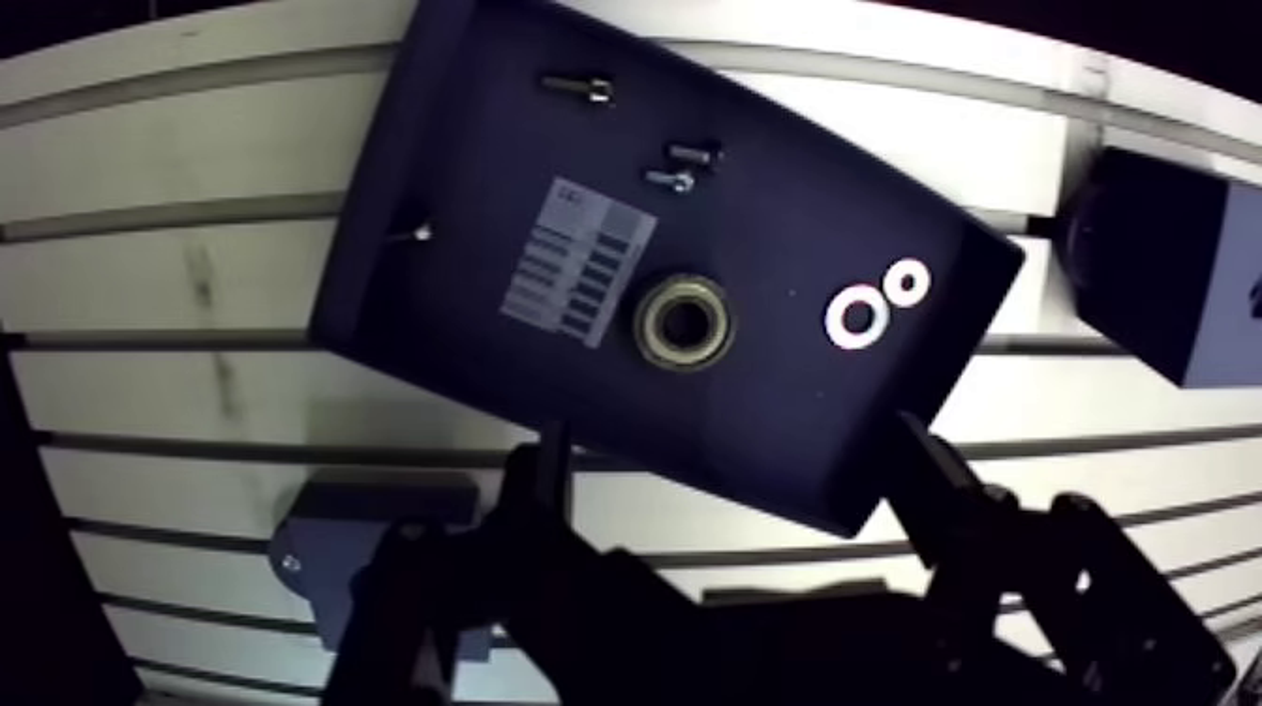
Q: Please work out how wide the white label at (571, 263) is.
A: 3.6 centimeters
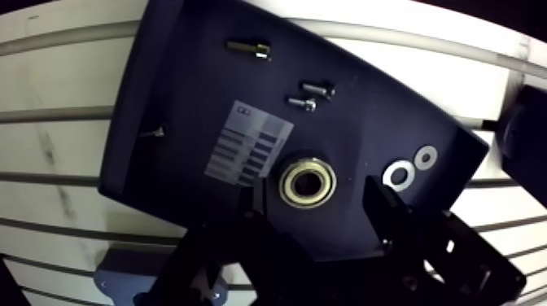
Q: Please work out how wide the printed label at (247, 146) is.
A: 3.6 centimeters
